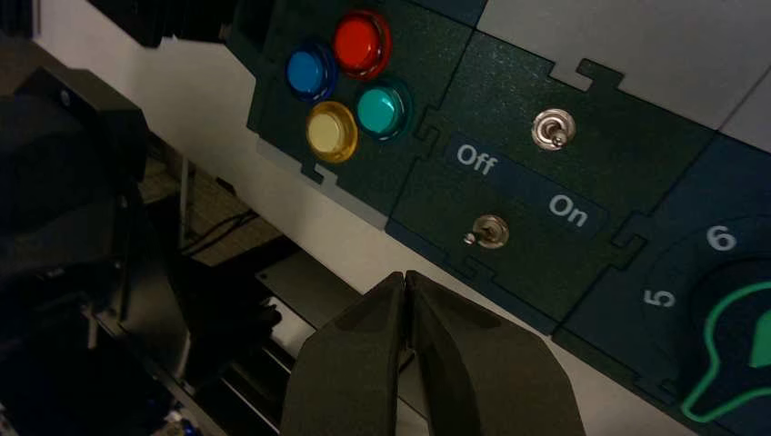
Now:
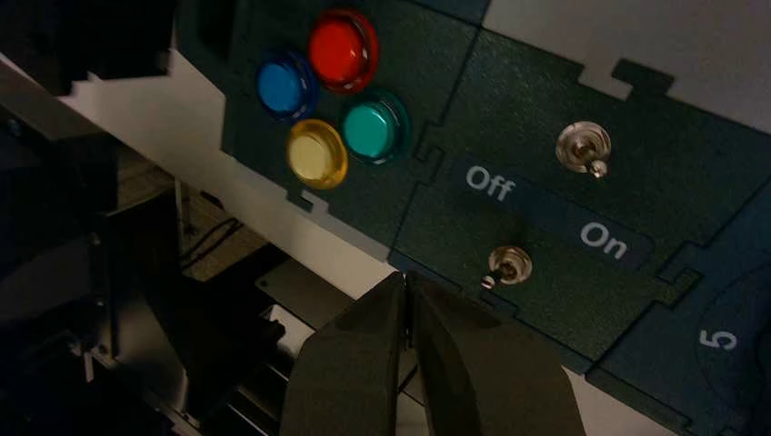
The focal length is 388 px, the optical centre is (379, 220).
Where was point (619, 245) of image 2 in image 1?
[581, 215]
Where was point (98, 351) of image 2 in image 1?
[106, 316]
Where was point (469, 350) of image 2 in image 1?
on the gripper
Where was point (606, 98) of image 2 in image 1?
[572, 89]
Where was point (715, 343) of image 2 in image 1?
[656, 302]
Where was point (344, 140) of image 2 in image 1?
[356, 119]
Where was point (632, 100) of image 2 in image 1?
[591, 91]
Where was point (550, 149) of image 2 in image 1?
[527, 131]
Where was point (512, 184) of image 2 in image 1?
[495, 161]
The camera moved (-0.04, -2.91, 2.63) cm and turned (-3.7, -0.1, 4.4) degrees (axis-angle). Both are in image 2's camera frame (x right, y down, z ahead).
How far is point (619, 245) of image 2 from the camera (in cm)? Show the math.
In image 1: (581, 215)
Lens distortion: small
Corrected for the turn = (581, 215) rotated by (3.7, 0.1, -4.4) degrees = (581, 174)
Parallax in y = 174 − 245 = -71 px
Pixels from centre = 174 − 220 = -46 px
Depth = (focal length × move down − pixels from centre × move ahead) / parallax = (388 × (-2.91) − (-46) × 2.63) / (-71) = (-1129.08 − (-120.98)) / (-71) = -1008.1 / (-71) = 14.2 cm
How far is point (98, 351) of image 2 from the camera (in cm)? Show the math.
In image 1: (106, 316)
Lens distortion: small
Corrected for the turn = (106, 316) rotated by (3.7, 0.1, -4.4) degrees = (118, 310)
Parallax in y = 310 − 351 = -41 px
Pixels from centre = 310 − 220 = 90 px
Depth = (focal length × move down − pixels from centre × move ahead) / parallax = (388 × (-2.91) − 90 × 2.63) / (-41) = (-1129.08 − 236.7) / (-41) = -1365.78 / (-41) = 33.3 cm
